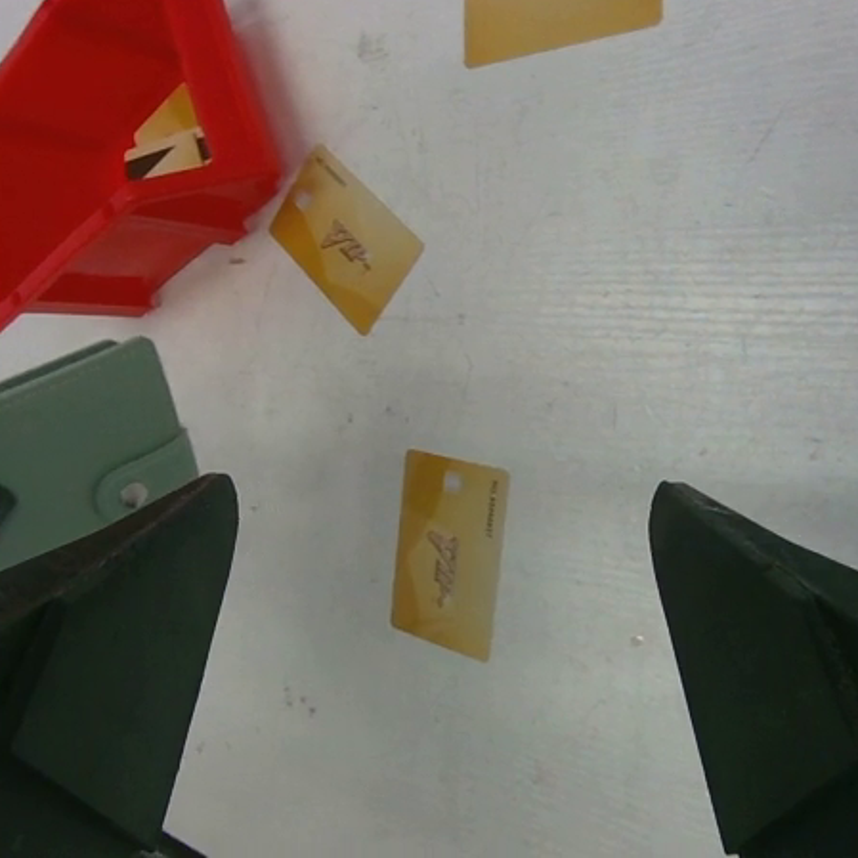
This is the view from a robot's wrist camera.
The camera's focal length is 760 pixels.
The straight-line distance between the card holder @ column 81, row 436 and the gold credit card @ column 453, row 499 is 15.1 cm.
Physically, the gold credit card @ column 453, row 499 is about 8.5 cm in length.
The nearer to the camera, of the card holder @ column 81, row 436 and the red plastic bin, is the card holder.
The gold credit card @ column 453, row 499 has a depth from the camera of 33.0 cm.
